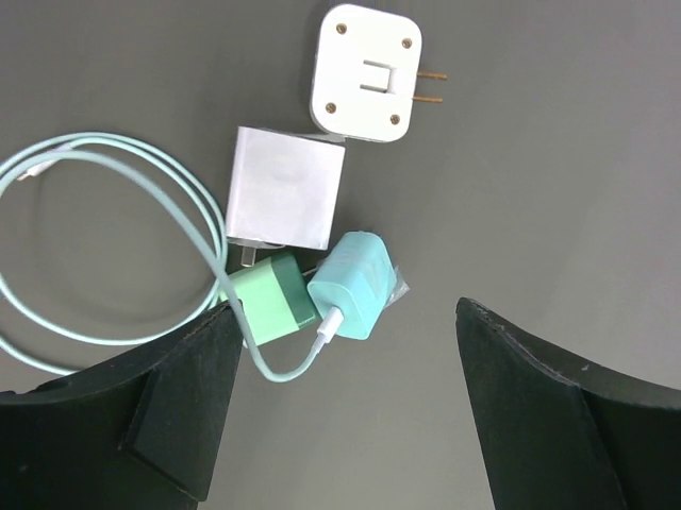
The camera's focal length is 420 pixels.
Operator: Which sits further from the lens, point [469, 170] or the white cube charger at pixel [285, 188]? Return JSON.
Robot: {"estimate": "point [469, 170]"}
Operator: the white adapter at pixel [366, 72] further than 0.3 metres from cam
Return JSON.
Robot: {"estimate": false}
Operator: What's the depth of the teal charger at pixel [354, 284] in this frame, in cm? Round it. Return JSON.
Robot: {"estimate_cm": 21}
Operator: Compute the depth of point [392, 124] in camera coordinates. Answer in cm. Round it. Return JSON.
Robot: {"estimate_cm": 23}
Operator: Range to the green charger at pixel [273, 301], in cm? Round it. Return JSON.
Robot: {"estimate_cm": 22}
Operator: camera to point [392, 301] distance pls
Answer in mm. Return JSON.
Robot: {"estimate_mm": 265}
